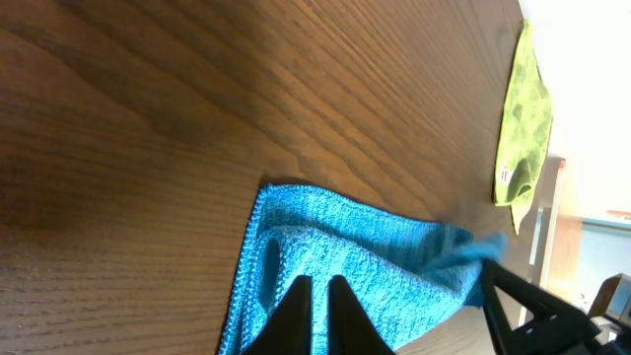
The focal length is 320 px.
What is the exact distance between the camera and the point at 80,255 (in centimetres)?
11.0

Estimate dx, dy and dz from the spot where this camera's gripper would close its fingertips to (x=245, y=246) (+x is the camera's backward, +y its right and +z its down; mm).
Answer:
(-66, -36, 0)

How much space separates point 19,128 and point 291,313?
98mm

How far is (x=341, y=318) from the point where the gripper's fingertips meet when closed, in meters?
0.023

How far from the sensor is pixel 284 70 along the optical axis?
16.6cm

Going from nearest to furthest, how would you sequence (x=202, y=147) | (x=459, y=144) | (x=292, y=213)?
(x=202, y=147) → (x=292, y=213) → (x=459, y=144)

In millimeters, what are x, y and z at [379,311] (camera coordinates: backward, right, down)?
(-240, 46, 100)

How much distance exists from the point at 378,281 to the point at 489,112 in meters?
0.318

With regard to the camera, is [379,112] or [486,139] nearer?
[379,112]

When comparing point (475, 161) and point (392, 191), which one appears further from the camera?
point (475, 161)

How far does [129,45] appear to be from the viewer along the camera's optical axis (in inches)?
4.46

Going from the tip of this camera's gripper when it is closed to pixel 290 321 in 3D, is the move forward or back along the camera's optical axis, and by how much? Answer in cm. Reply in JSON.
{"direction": "back", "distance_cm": 2.8}

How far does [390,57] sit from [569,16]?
47.6 centimetres

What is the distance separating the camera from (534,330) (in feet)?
0.803

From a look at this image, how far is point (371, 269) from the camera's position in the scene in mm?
226

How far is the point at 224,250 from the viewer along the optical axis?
6.01 inches

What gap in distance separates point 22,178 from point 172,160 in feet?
0.150

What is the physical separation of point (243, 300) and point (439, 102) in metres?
0.253

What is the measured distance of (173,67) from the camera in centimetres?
12.5

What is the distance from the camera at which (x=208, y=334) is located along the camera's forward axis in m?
0.152

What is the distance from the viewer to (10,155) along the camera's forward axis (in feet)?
0.310

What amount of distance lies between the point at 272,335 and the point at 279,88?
13.0 centimetres

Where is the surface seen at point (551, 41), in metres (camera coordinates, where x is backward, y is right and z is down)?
(-0.566, 0.418, -0.243)

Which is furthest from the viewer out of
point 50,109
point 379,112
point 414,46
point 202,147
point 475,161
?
point 475,161

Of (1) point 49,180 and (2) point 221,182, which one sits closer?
(1) point 49,180

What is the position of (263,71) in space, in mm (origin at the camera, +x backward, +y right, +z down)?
(-157, -27, -52)

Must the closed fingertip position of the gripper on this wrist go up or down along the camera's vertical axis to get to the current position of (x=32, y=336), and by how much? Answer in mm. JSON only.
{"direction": "down", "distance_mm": 18}
